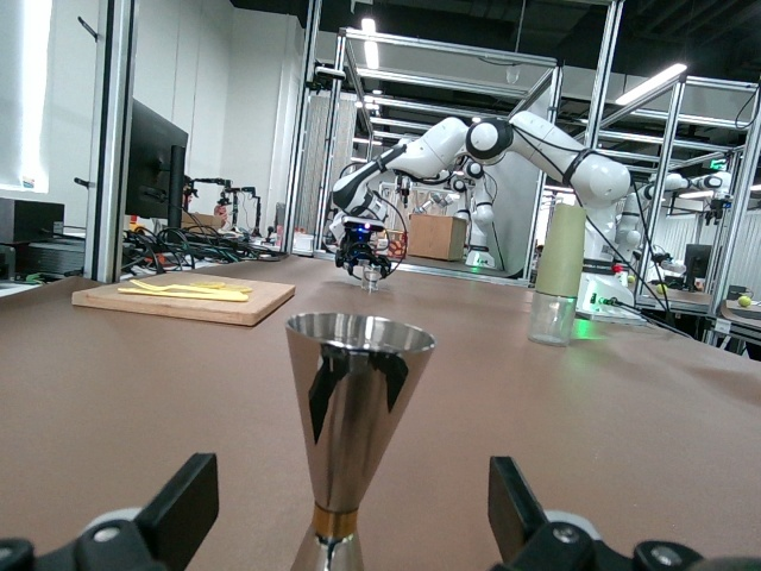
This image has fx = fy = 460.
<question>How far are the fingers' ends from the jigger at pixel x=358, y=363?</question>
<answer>Approximately 0.059 m.</answer>
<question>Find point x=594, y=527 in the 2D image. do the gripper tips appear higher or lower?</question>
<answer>Higher.</answer>
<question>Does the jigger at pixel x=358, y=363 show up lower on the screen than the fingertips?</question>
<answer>No.</answer>
